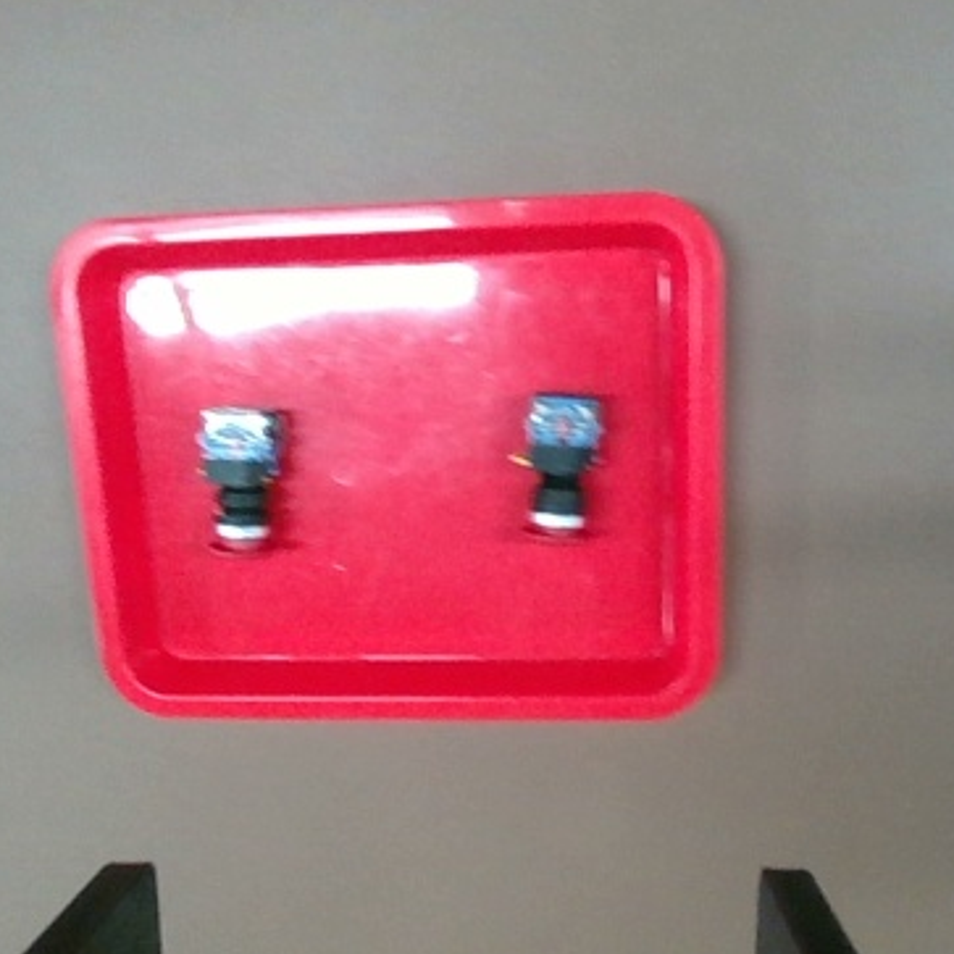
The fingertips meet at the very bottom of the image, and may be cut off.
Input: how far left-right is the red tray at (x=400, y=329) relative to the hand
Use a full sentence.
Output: Measured left/right from the fingertips, the red tray sits 5.4 cm left.
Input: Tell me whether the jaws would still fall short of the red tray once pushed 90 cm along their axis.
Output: No.
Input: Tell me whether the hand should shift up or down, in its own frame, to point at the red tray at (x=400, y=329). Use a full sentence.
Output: To aim directly at the red tray at (x=400, y=329), the end effector must shift, in its own frame, up.
